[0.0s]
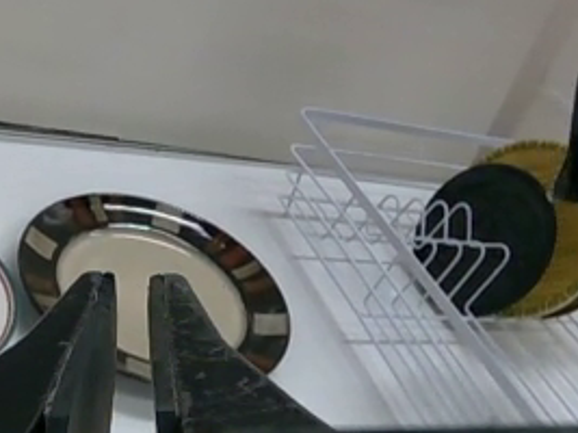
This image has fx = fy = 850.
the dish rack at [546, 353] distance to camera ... 34 inches
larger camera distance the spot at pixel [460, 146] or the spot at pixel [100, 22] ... the spot at pixel [460, 146]
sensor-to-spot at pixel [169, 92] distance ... 35 inches
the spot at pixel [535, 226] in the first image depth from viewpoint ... 31 inches
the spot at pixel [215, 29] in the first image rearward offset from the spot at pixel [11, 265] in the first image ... 9 inches
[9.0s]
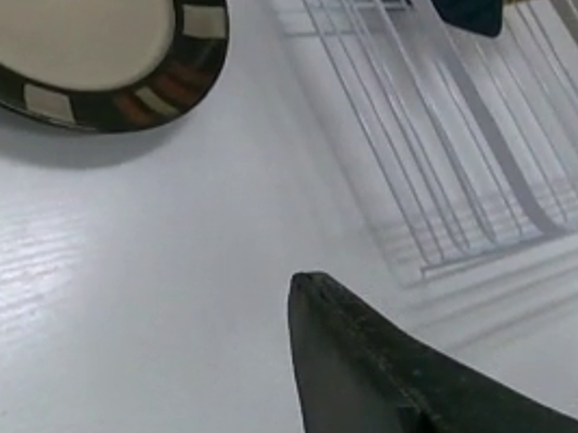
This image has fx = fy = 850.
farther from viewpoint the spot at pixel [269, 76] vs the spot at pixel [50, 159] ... the spot at pixel [269, 76]
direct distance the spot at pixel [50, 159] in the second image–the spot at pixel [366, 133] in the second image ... 10 inches
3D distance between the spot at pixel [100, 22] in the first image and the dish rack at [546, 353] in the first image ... 21 inches
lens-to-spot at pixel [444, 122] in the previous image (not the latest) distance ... 44 inches
